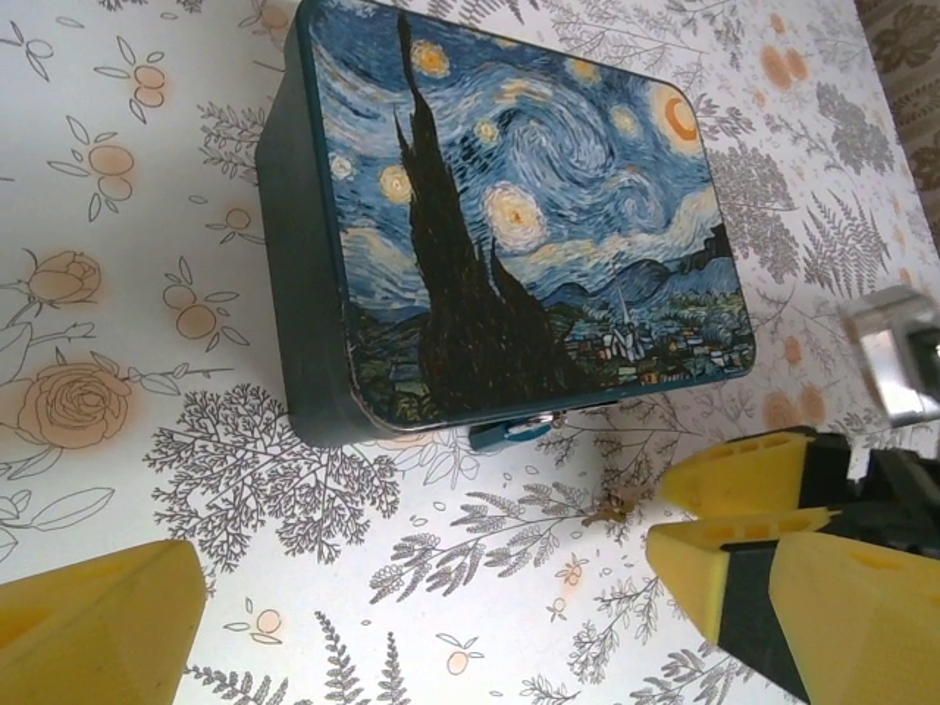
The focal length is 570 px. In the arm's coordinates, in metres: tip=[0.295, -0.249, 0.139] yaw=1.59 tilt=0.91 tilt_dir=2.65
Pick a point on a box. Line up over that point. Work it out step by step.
Box: pixel (497, 238)
Going straight down, the gripper lands at: (291, 549)
Offset right in the picture ≈ 0.034 m
Offset up in the picture ≈ 0.089 m
Picture right, in the arm's axes = (cos(yaw), sin(yaw)) = (cos(1.59), sin(1.59)) = (-0.019, 1.000)
Picture up, in the arm's axes = (-sin(yaw), cos(yaw)) = (-1.000, -0.019)
Move = offset right × picture right + offset up × picture up = 0.034 × (-0.019, 1.000) + 0.089 × (-1.000, -0.019) = (-0.090, 0.032) m
New position = tip + move = (0.295, -0.249) + (-0.090, 0.032) = (0.205, -0.217) m
Distance to move = √((-0.090)² + 0.032²) = 0.096 m
Already lined up (within 0.02 m)? 0.096 ≥ 0.02, so no
